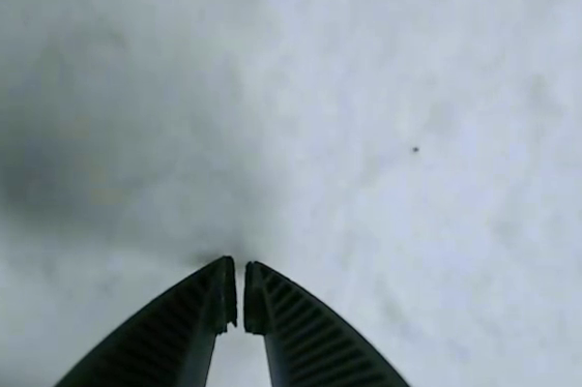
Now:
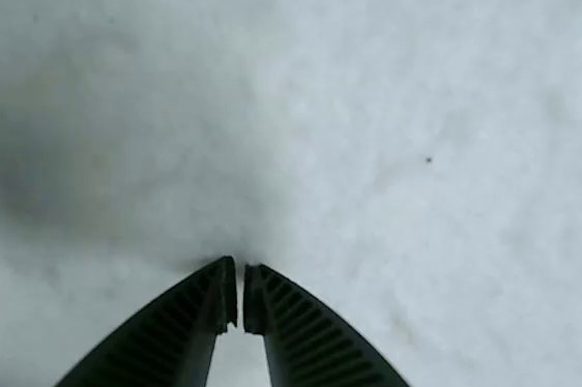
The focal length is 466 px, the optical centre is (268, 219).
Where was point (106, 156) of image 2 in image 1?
[100, 153]
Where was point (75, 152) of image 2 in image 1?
[70, 150]
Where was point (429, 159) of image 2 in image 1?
[416, 149]
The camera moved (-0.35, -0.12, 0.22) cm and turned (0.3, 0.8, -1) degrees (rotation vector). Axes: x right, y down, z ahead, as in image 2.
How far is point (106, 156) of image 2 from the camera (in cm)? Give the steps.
Same point in image 1: (100, 153)
Lens distortion: small
Corrected for the turn = (100, 153) rotated by (-0.3, -0.8, 1) degrees = (94, 152)
Parallax in x = 94 - 106 = -12 px
Pixels from centre = 94 - 268 = -174 px
Depth = (focal length × move right - pixels from centre × move ahead) / parallax = (466 × (-0.35) - (-174) × 0.22) / (-12) = (-163.1 - (-38.28)) / (-12) = -124.82 / (-12) = 10.4 cm
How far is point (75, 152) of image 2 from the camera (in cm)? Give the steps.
Same point in image 1: (70, 150)
Lens distortion: small
Corrected for the turn = (70, 150) rotated by (-0.3, -0.8, 1) degrees = (64, 149)
Parallax in x = 64 - 75 = -11 px
Pixels from centre = 64 - 268 = -204 px
Depth = (focal length × move right - pixels from centre × move ahead) / parallax = (466 × (-0.35) - (-204) × 0.22) / (-11) = (-163.1 - (-44.88)) / (-11) = -118.22 / (-11) = 10.7 cm
